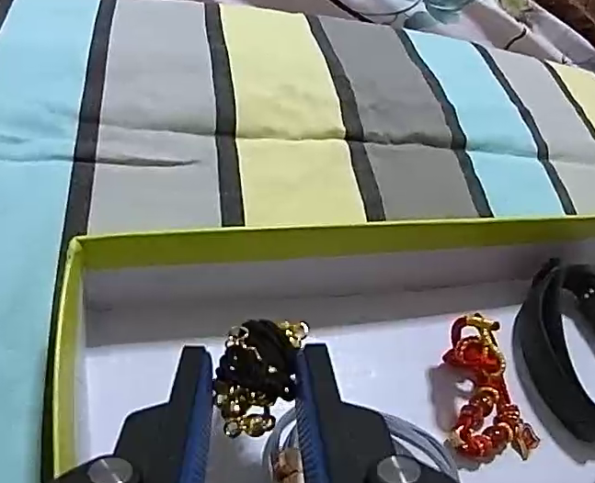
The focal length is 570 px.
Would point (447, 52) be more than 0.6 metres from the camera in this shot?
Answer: Nope.
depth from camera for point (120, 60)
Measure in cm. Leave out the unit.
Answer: 21.7
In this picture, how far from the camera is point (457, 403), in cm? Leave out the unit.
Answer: 16.4
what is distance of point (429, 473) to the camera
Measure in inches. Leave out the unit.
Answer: 3.2
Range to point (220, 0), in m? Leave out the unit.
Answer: 0.387
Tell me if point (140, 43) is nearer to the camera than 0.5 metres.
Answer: Yep.
